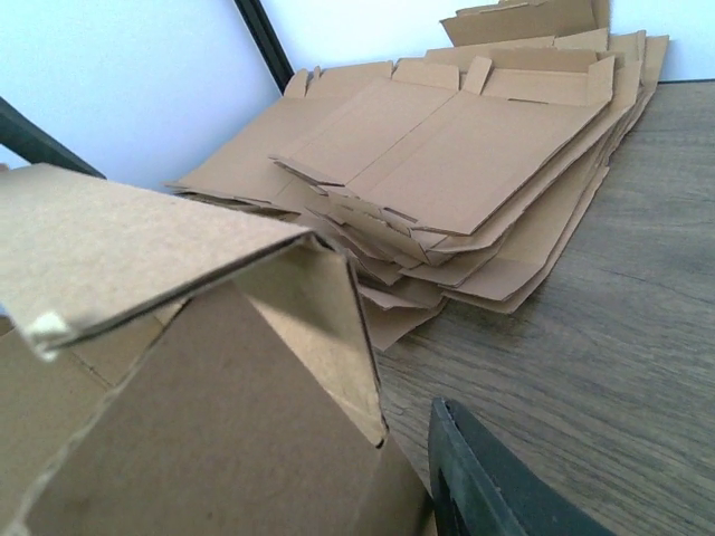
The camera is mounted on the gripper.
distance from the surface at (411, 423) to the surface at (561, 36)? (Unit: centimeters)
45.4 cm
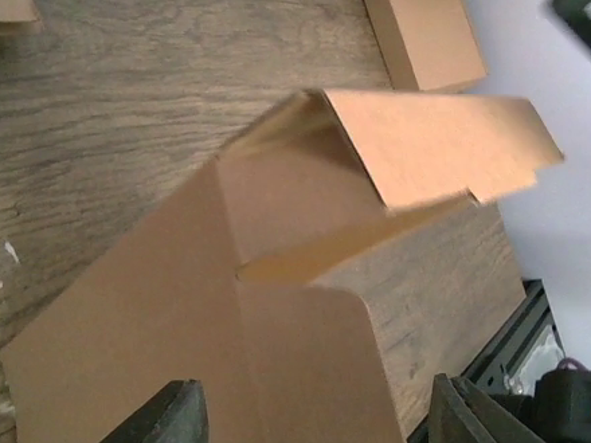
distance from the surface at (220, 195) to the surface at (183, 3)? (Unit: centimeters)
30.8 cm
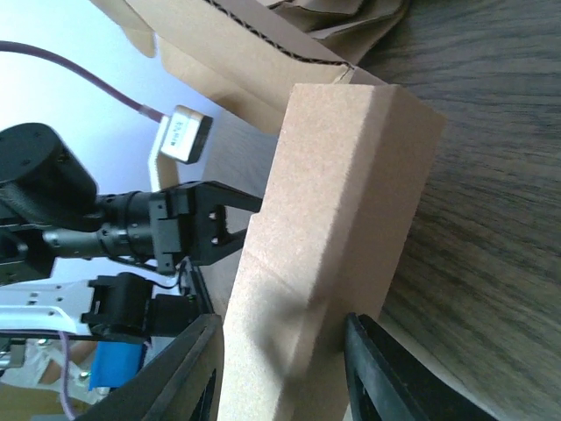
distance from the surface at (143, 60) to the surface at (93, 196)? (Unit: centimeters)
51.0 cm
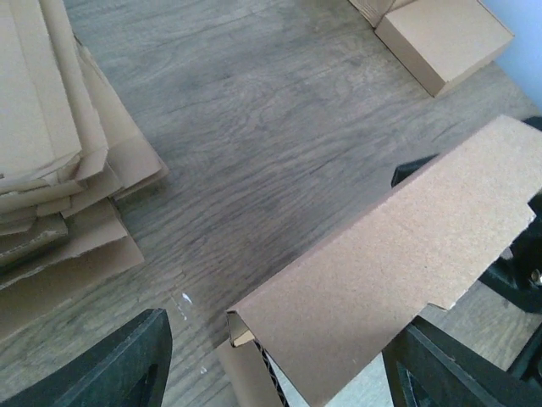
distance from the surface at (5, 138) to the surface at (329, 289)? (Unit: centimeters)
34.1 cm
